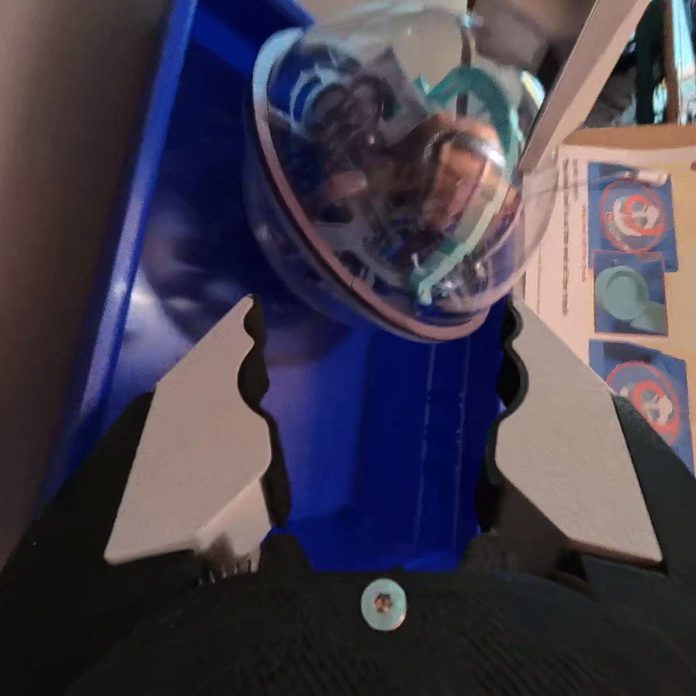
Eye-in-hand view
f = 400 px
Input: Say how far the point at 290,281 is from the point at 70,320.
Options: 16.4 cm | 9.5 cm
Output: 9.5 cm
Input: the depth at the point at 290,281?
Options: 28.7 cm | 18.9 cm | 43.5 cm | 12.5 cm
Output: 18.9 cm
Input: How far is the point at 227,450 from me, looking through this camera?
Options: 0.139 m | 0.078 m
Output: 0.078 m
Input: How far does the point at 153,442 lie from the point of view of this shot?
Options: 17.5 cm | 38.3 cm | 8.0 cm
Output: 8.0 cm
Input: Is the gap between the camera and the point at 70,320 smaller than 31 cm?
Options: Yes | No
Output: Yes
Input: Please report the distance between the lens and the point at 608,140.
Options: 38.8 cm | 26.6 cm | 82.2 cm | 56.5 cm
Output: 26.6 cm
